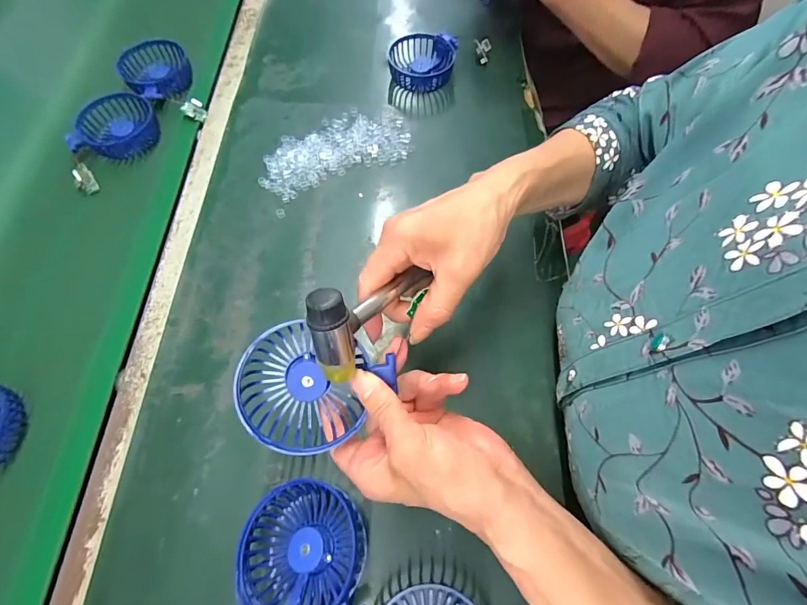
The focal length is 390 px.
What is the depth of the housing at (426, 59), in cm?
54.5
